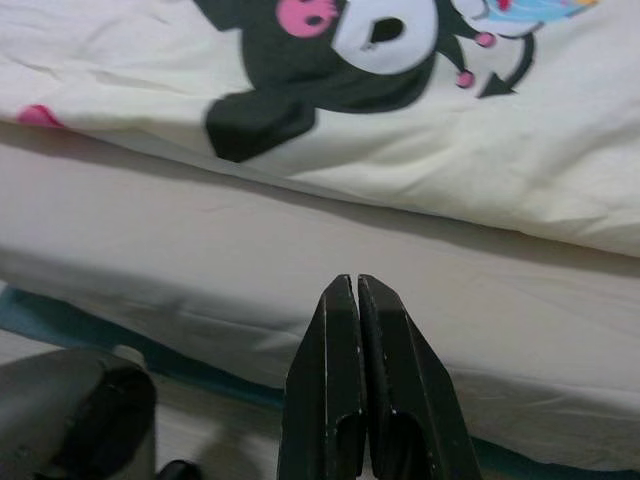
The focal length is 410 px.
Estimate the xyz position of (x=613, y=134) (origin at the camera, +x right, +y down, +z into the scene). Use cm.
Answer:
(16.4, -5.9, 23.2)

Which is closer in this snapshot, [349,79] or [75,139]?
[349,79]

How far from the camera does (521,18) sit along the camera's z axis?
0.26 meters

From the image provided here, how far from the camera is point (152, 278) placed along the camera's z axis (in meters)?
0.28

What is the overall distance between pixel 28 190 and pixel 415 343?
0.32 metres

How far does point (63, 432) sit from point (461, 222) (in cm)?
32.5

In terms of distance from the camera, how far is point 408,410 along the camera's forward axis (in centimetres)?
6.7

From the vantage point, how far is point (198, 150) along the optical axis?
267mm

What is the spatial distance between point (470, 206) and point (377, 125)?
0.07 meters

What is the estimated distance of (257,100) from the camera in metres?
0.26

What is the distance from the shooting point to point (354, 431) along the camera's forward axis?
68 mm

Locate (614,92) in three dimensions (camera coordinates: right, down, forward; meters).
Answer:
(0.169, -0.085, 0.239)

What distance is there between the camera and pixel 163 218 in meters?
0.28

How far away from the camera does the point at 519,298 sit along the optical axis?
246 millimetres

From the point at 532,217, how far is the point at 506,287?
4.5 centimetres

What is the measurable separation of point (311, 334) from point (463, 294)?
187 mm

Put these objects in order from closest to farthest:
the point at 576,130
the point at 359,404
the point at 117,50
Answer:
the point at 359,404, the point at 576,130, the point at 117,50

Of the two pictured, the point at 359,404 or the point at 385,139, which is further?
the point at 385,139

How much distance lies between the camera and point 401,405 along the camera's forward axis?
67mm

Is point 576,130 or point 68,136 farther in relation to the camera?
point 68,136

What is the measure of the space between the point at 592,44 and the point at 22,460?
0.46 meters

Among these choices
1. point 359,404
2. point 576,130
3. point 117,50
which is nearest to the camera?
point 359,404

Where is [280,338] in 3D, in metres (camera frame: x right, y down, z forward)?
(-0.026, 0.066, 0.278)
